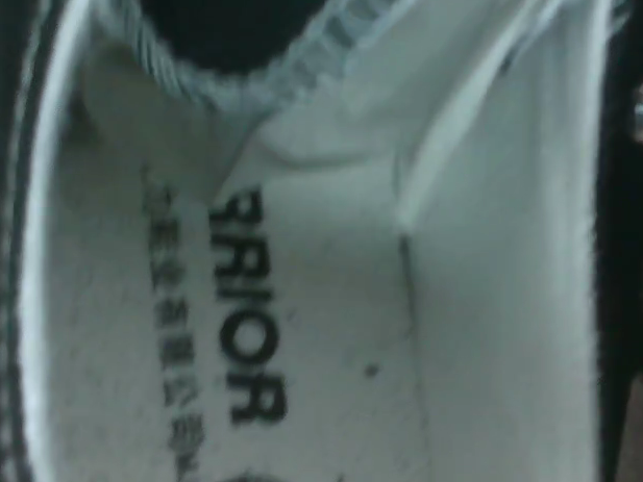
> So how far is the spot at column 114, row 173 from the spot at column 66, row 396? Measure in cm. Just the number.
3.0
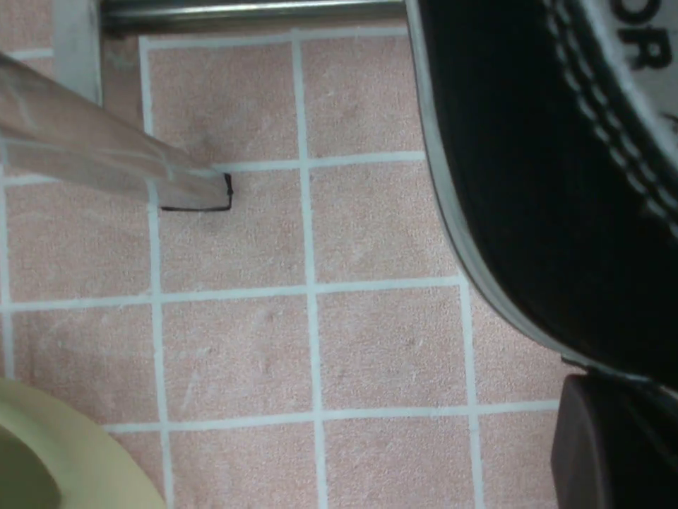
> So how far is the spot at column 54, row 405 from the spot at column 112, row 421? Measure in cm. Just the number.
1.9
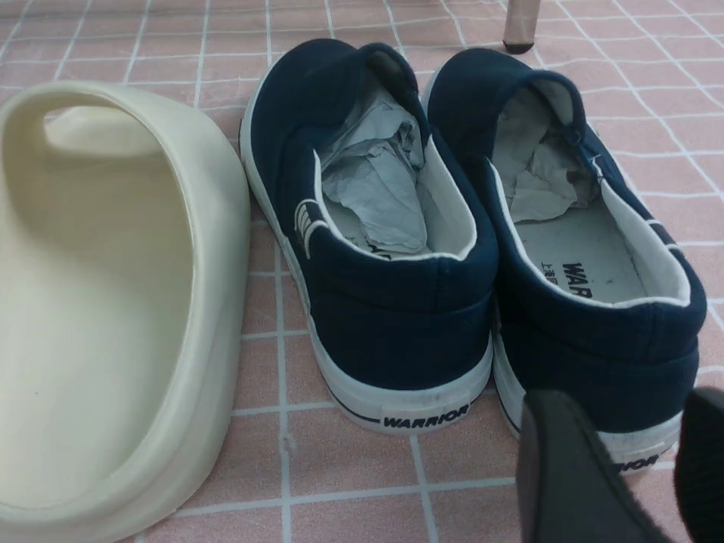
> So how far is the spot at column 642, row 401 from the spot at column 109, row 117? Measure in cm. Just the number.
27.4
